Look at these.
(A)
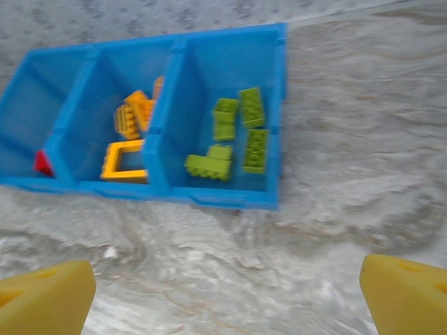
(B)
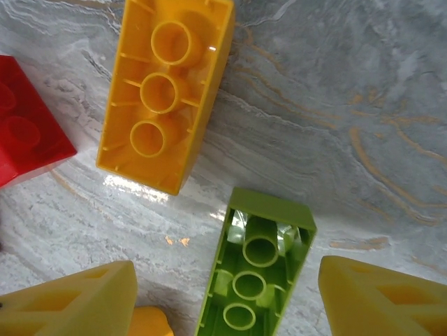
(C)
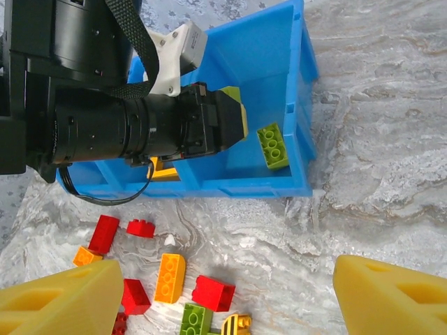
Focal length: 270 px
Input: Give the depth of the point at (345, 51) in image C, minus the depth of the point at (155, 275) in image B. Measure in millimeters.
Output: 275 millimeters.
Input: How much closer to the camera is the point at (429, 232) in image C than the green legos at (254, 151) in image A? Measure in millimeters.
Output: 130 millimeters.
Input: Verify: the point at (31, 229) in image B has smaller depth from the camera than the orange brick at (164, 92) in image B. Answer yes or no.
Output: No.
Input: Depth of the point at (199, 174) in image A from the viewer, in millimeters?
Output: 403 millimeters.
